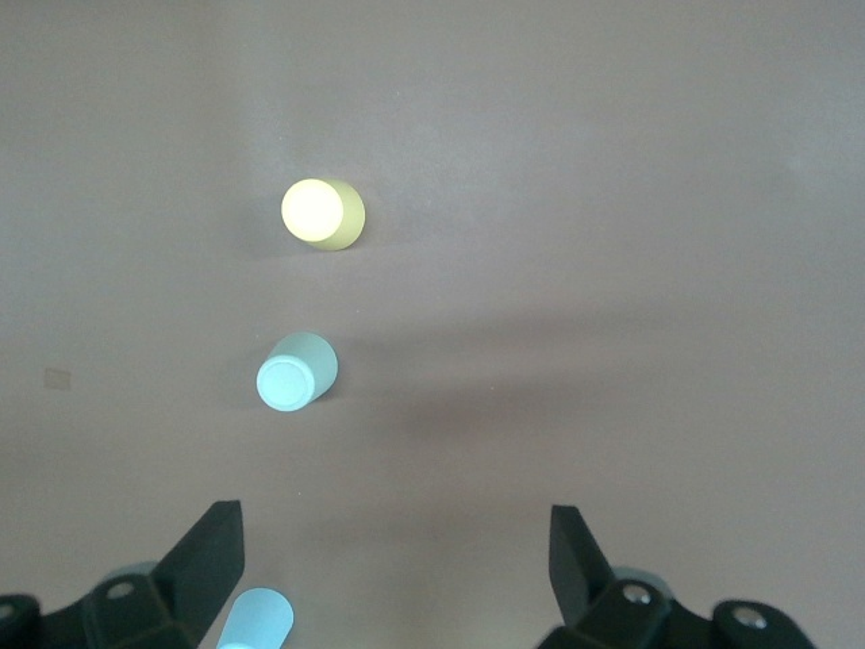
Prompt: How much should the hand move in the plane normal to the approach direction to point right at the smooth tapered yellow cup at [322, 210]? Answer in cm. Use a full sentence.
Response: Aligning the claw with the smooth tapered yellow cup at [322, 210] in the gripper frame takes 9.0 centimetres left and 12.9 centimetres up.

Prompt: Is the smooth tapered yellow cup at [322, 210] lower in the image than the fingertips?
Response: No.

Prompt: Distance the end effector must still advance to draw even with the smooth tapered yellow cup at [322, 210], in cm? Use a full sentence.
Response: The remaining forward travel before the fingers are even with the smooth tapered yellow cup at [322, 210] is 33.2 centimetres.

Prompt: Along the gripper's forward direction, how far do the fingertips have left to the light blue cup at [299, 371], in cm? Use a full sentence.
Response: The approach-axis offset between the TCP and the light blue cup at [299, 371] is 33.6 centimetres.

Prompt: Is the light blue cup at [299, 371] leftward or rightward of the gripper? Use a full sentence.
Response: The light blue cup at [299, 371] lies to the gripper's left.

